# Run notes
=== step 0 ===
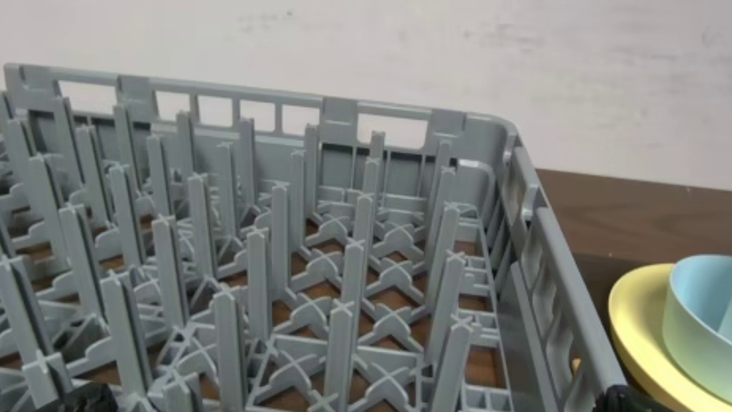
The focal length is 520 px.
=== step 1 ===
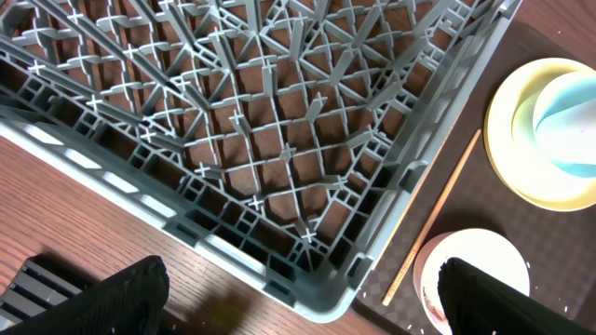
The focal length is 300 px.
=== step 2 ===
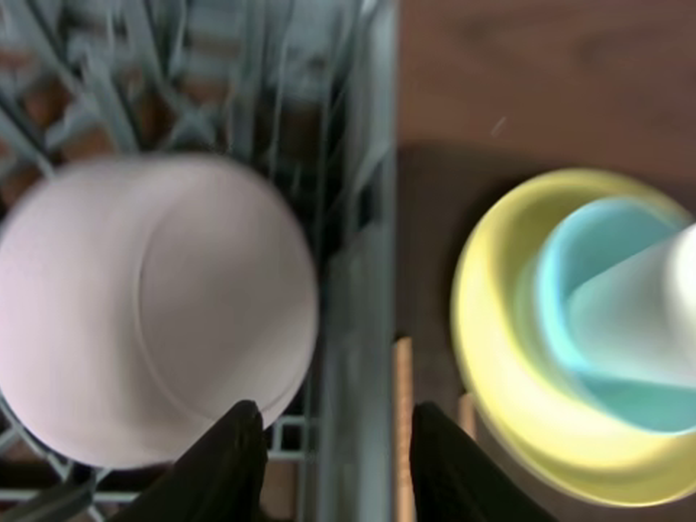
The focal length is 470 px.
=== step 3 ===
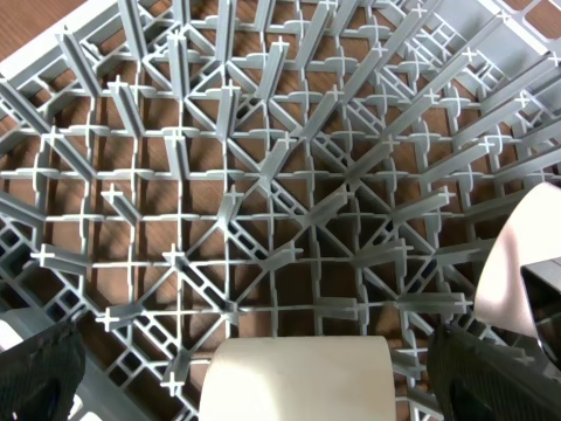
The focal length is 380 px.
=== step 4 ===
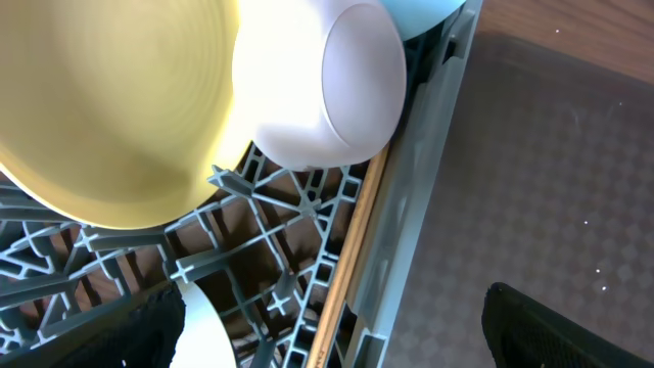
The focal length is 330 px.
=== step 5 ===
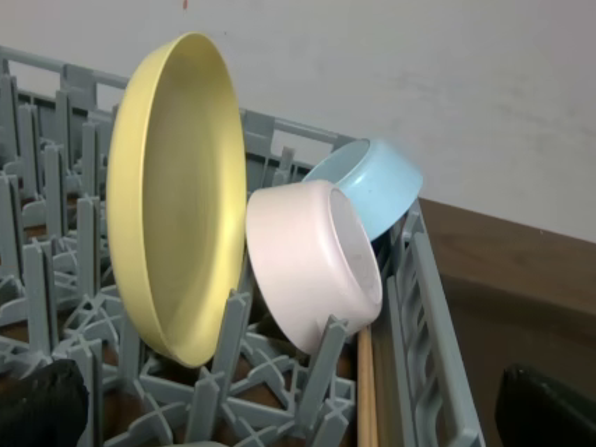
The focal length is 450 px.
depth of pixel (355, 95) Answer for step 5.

Roughly 56.9cm

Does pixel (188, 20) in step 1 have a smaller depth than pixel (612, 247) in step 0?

Yes

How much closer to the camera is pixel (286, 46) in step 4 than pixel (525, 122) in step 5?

39.8cm

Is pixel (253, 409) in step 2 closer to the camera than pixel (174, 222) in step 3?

Yes

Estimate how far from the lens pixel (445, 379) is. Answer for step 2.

Roughly 26.1cm

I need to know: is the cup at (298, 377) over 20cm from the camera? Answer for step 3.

No

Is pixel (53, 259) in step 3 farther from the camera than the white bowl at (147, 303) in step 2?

Yes

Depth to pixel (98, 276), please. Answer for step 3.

Roughly 29.4cm

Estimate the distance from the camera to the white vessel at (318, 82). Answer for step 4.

Roughly 16.3cm

